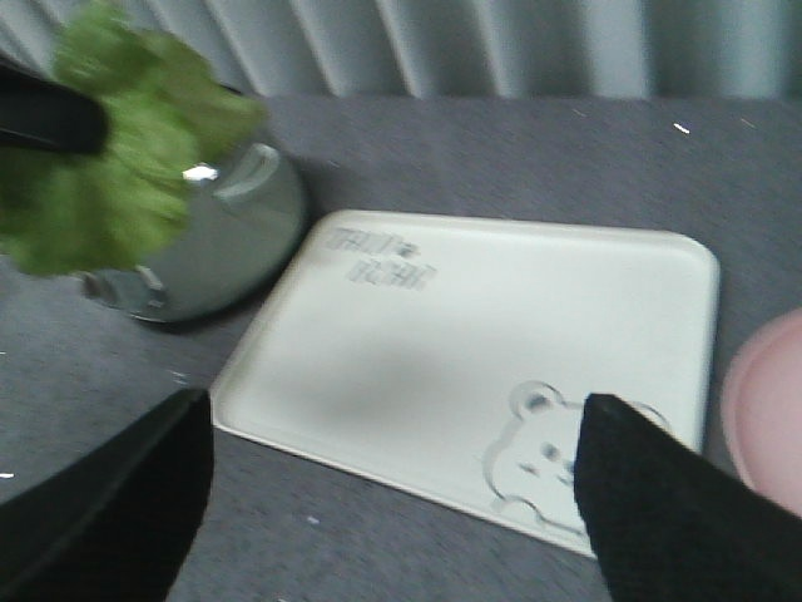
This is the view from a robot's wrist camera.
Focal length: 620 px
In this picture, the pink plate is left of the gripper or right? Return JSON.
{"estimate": "right"}
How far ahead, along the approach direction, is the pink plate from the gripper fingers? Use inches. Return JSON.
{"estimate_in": 9}
